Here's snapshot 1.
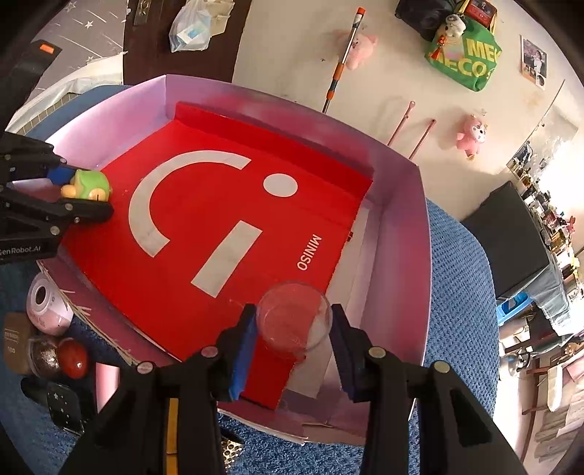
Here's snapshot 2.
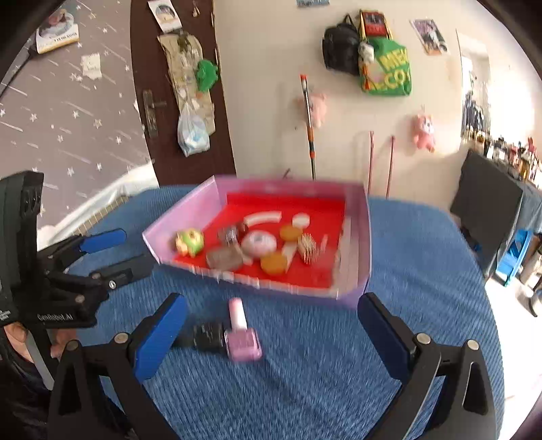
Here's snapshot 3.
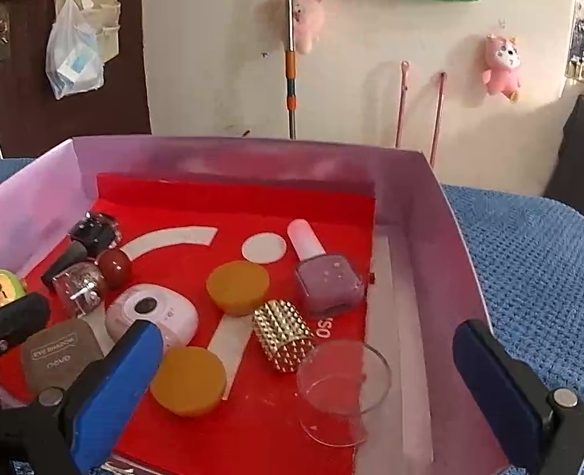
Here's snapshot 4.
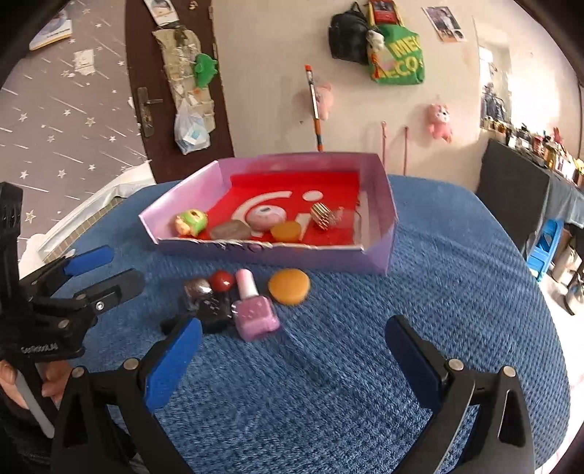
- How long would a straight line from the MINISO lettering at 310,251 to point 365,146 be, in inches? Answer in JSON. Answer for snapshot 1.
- {"value_in": 4.5}
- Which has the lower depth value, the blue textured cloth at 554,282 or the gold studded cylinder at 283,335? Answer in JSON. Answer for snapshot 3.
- {"value": "gold studded cylinder"}
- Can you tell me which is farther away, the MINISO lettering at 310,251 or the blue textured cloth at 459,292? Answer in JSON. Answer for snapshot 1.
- {"value": "blue textured cloth"}
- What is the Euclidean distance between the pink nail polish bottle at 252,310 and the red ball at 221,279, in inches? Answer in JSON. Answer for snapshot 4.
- {"value_in": 2.1}
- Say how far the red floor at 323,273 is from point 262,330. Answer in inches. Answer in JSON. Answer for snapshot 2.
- {"value_in": 4.5}
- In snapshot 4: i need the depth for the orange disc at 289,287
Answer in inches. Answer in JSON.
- {"value_in": 8.0}
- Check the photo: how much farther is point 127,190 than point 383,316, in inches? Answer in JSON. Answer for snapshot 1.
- {"value_in": 1.1}
